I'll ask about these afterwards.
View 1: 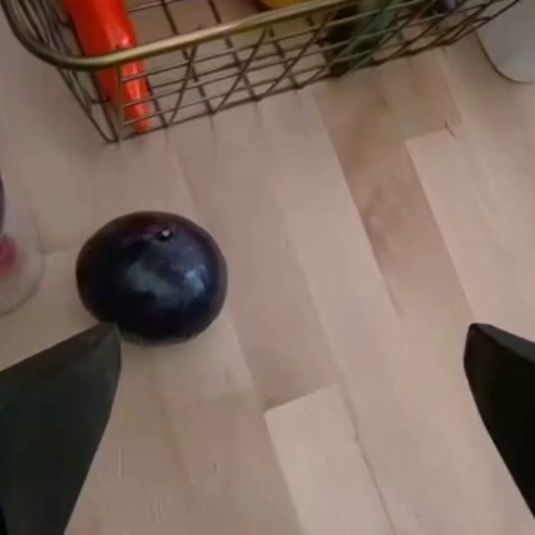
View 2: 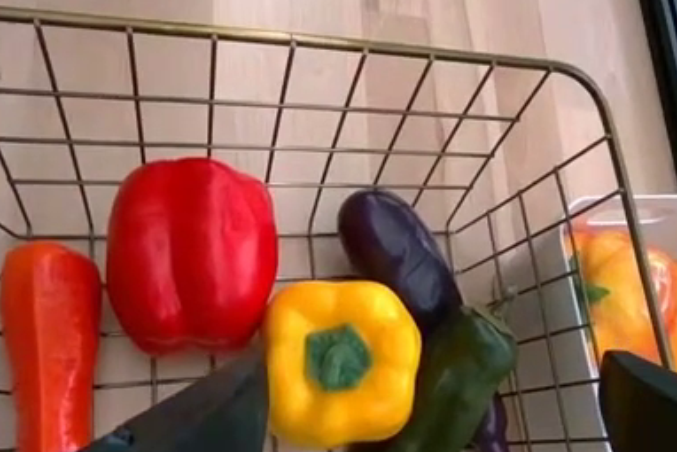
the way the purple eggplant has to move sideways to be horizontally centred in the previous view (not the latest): right.
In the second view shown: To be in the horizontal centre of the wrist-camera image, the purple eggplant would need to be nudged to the left.
